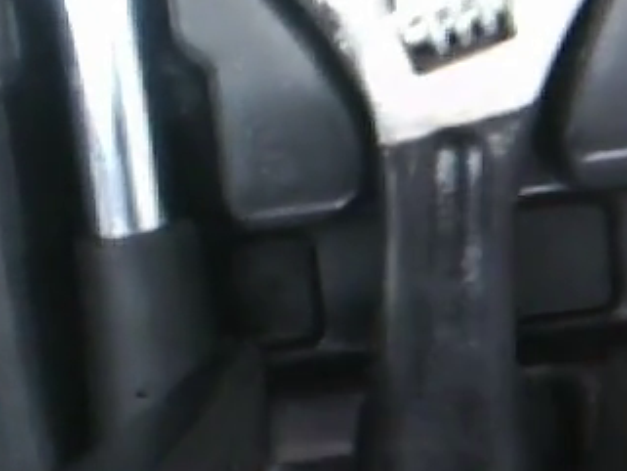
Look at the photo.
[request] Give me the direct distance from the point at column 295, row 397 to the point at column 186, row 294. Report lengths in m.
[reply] About 0.024 m
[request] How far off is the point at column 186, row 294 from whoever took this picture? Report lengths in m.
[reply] About 0.150 m
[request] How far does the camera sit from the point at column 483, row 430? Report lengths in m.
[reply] About 0.141 m
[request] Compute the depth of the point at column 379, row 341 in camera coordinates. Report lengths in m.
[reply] About 0.144 m
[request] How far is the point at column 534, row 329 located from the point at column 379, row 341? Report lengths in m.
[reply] About 0.030 m
